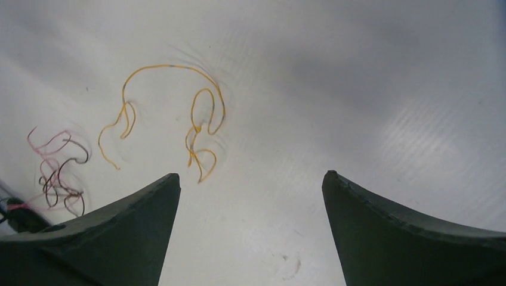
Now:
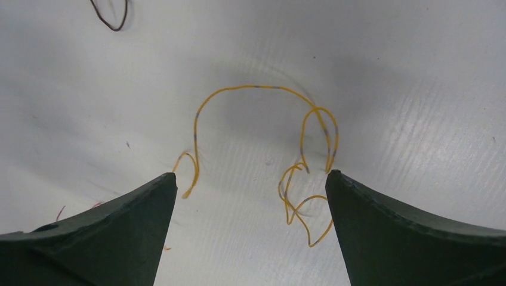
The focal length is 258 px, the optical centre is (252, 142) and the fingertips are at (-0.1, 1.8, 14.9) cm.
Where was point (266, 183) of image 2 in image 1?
[177, 134]
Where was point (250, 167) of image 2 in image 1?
[167, 121]
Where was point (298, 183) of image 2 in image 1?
[198, 139]
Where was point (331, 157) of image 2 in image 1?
[220, 123]
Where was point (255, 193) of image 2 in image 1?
[170, 140]
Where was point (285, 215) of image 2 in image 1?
[188, 160]
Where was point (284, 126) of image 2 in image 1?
[190, 94]
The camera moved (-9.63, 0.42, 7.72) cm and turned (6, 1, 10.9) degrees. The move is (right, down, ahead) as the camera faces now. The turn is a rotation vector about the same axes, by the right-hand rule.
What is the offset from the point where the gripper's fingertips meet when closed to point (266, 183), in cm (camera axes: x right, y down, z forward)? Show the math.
In image 1: (177, 134)
Lens distortion: small
With the camera's turn undone = (177, 134) rotated by (-6, -1, -10.9) degrees = (174, 176)
Disparity in x = 174 − 266 = -92 px
Pixels from centre = 174 − 252 = -78 px
Depth = (focal length × move right − pixels from centre × move ahead) ÷ disparity = (258 × (-9.63) − (-78) × 7.72) ÷ (-92) = (-2484.54 − (-602.16)) ÷ (-92) = -1882.38 ÷ (-92) = 20.5 cm
Right of the camera = (x − centre x) × depth ÷ focal length = (266 − 252) × 20.5 ÷ 258 = 1.1 cm
Down from the camera = (y − centre y) × depth ÷ focal length = (183 − 142) × 20.5 ÷ 258 = 3.3 cm
Offset = (right, down, depth) − fingertips = (1.1, 3.3, 20.5) − (-0.1, 1.8, 14.9) = (1.2, 1.5, 5.6) cm
Would closing now pinch that exact spot? no
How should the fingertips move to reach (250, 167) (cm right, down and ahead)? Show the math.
In image 1: (167, 121)
Lens distortion: small
With the camera's turn undone = (167, 121) rotated by (-6, -1, -10.9) degrees = (162, 165)
Disparity in x = 162 − 250 = -88 px
Pixels from centre = 162 − 252 = -90 px
Depth = (focal length × move right − pixels from centre × move ahead) ÷ disparity = (258 × (-9.63) − (-90) × 7.72) ÷ (-88) = (-2484.54 − (-694.8)) ÷ (-88) = -1789.74 ÷ (-88) = 20.3 cm
Right of the camera = (x − centre x) × depth ÷ focal length = (250 − 252) × 20.3 ÷ 258 = -0.2 cm
Down from the camera = (y − centre y) × depth ÷ focal length = (167 − 142) × 20.3 ÷ 258 = 2.0 cm
Offset = (right, down, depth) − fingertips = (-0.2, 2.0, 20.3) − (-0.1, 1.8, 14.9) = (-0.1, 0.2, 5.4) cm
Would closing now pinch that exact spot? no
